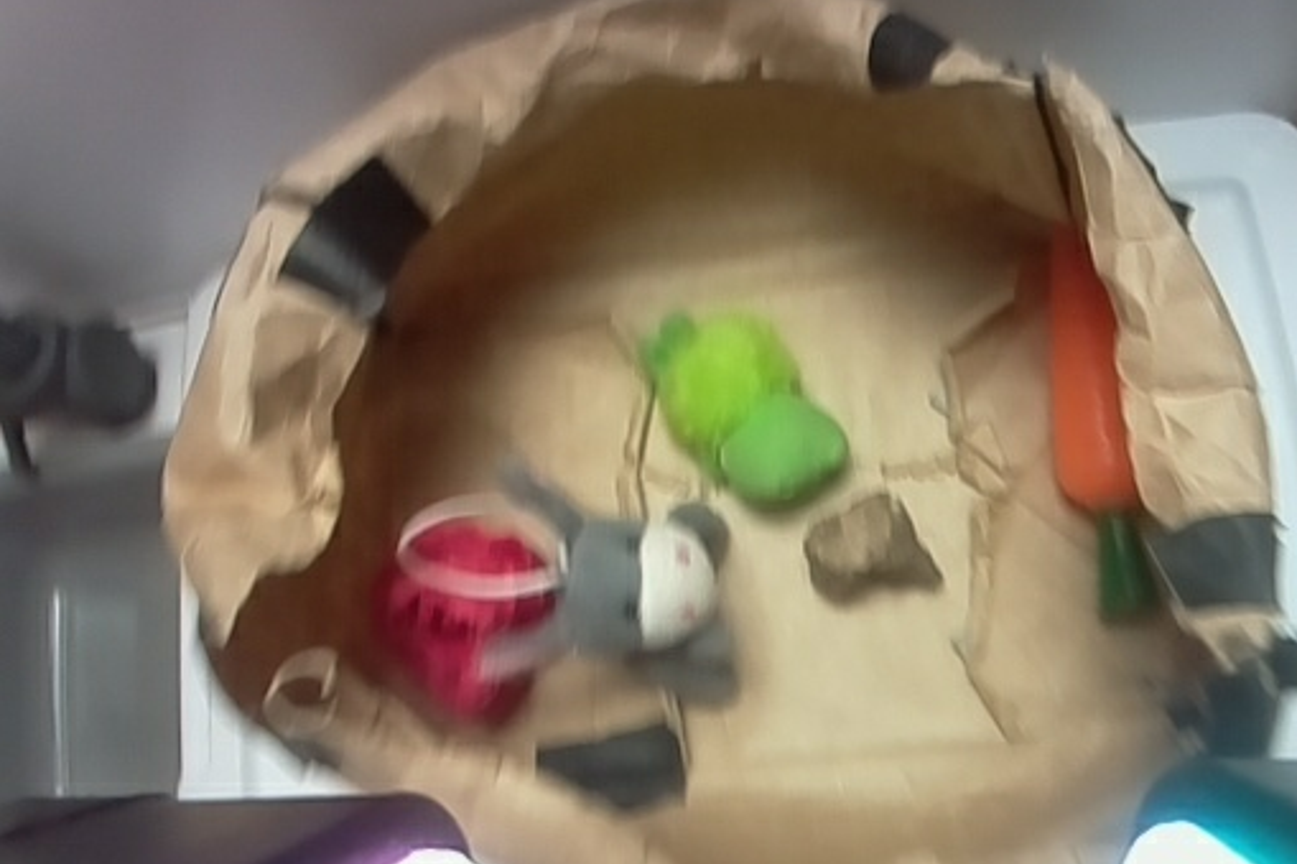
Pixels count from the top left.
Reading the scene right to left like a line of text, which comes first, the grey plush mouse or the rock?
The rock.
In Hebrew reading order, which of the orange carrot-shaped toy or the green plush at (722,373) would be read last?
The green plush.
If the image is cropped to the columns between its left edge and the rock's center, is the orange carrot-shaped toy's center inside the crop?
No.
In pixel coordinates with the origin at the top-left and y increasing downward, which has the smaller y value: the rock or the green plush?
The green plush.
